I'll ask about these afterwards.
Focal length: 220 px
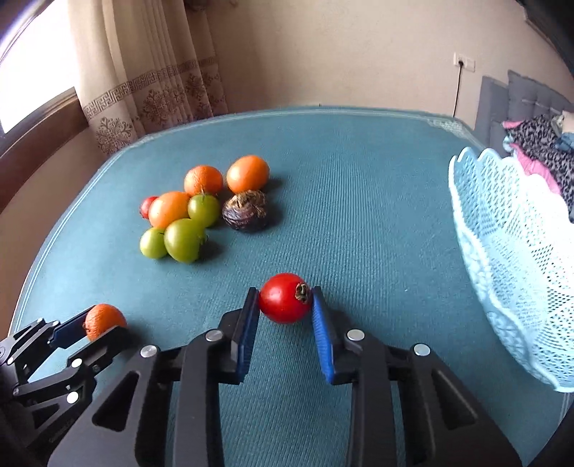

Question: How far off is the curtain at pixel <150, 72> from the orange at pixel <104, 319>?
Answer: Approximately 76.1cm

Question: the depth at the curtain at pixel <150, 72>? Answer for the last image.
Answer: Approximately 46.6cm

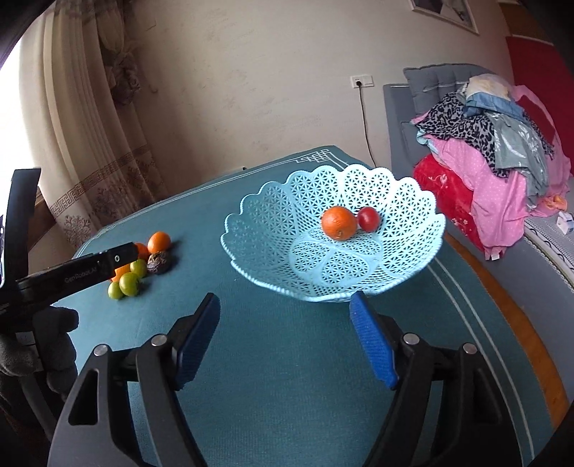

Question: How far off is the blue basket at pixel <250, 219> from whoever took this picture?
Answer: Approximately 25.5cm

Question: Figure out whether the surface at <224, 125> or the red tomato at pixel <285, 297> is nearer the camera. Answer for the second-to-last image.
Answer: The red tomato at pixel <285, 297>

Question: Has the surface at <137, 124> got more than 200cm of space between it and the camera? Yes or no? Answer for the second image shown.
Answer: No

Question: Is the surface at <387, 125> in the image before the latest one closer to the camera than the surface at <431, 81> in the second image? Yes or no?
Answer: Yes

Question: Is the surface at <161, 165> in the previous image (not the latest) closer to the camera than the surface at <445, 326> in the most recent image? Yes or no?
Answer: No

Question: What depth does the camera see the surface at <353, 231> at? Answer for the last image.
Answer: Approximately 22.7cm

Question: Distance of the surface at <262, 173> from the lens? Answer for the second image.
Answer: Approximately 49.1cm

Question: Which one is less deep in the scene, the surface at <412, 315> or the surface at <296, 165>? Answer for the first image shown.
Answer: The surface at <412, 315>

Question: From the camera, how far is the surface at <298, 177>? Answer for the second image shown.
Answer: Approximately 29.2cm

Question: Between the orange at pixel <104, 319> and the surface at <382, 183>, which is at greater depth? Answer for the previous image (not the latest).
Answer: The surface at <382, 183>

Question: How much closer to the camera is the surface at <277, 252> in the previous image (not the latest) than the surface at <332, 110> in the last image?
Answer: 115.4cm

